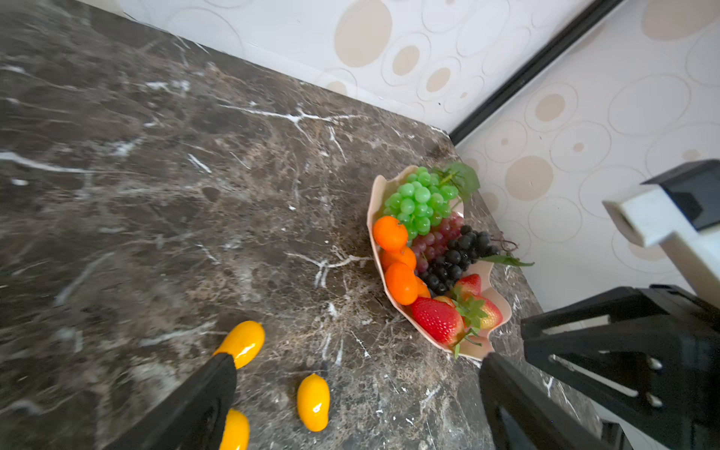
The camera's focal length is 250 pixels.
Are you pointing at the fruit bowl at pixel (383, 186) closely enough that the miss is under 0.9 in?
No
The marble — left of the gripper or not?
Yes
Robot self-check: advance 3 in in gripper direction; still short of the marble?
Yes
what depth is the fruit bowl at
13.2 in
